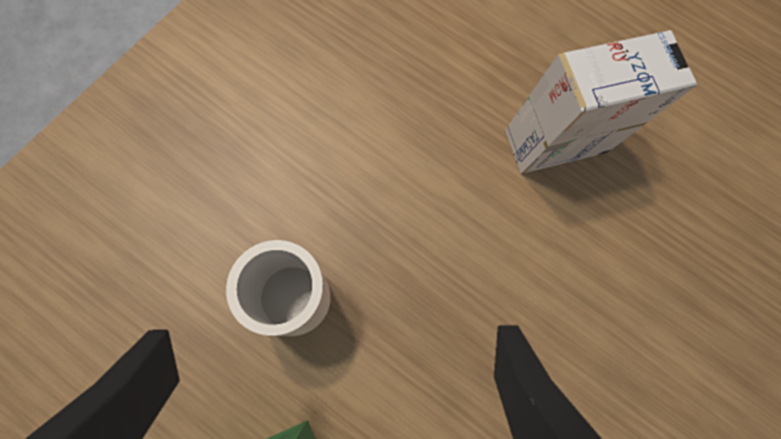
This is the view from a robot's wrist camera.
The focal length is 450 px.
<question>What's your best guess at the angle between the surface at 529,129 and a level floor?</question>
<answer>90°</answer>
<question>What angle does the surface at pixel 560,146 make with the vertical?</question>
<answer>0°</answer>
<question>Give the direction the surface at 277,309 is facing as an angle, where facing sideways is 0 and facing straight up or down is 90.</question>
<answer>90°</answer>
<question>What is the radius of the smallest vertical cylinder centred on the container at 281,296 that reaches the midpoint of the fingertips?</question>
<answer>3.4 centimeters</answer>
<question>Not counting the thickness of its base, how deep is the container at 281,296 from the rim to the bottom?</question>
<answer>4.4 centimeters</answer>
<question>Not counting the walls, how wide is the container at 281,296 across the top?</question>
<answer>2.8 centimeters</answer>
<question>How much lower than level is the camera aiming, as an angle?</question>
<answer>75°</answer>
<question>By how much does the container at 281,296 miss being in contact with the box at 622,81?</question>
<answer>11.7 centimeters</answer>
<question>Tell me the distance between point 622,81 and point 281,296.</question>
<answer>17.3 centimeters</answer>
